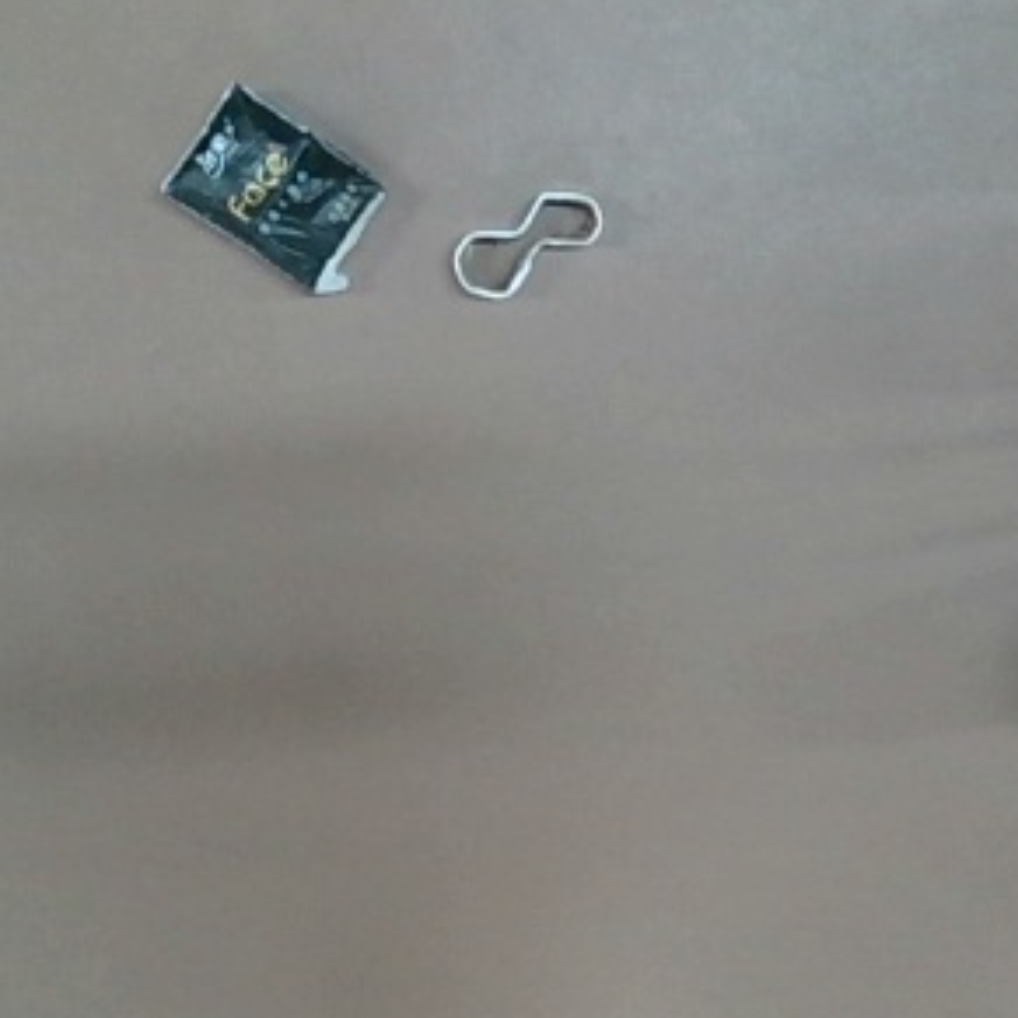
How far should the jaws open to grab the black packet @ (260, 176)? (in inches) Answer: approx. 2.0 in
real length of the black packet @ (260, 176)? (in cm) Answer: approx. 7.7 cm
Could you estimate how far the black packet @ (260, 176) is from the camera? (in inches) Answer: approx. 22.0 in
